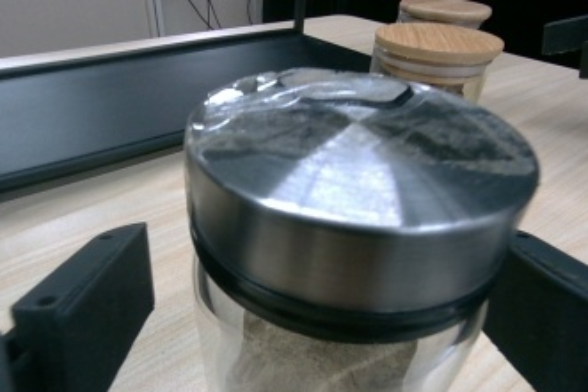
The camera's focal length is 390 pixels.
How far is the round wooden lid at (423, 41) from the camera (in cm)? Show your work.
Real span: about 6.4 cm
Edges: (375, 35), (502, 51)
Span in pixels = sqrt((502 - 375)^2 + (51 - 35)^2) = 128 px
Depth = focal length * real span / span in pixels = 390 * 6.4 / 128 = 19.5 cm
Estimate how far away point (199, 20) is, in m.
1.634
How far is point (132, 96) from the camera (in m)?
0.320
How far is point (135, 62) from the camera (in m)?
0.395
